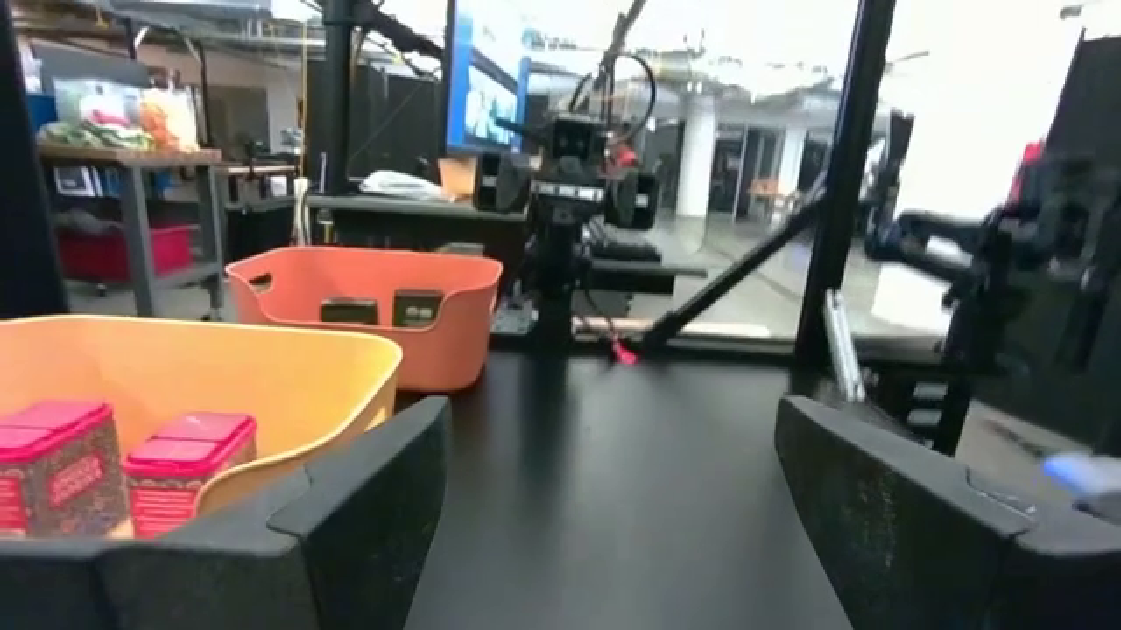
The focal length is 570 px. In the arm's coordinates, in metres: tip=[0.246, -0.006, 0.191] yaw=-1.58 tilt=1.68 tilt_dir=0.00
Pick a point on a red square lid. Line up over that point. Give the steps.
Red square lid: at (207, 427)
Going straight down, the gripper lands: below the image
Error right in the image ≈ -0.215 m
Error up in the image ≈ 0.210 m
Image right, in the arm's axes = (cos(yaw), sin(yaw)) = (cos(-1.58), sin(-1.58)) = (-0.009, -1.000)
Image up, in the arm's axes = (-sin(yaw), cos(yaw)) = (1.000, -0.009)
Move = error right * image right + error up * image up = -0.215 * (-0.009, -1.000) + 0.210 * (1.000, -0.009) = (0.212, 0.213) m
Goal = tip + move = (0.246, -0.006) + (0.212, 0.213) = (0.458, 0.207) m
Length of the move = sqrt(0.212^2 + 0.213^2) = 0.301 m
Lined up before the move (within 0.02 m)? 0.301 >= 0.02, so no
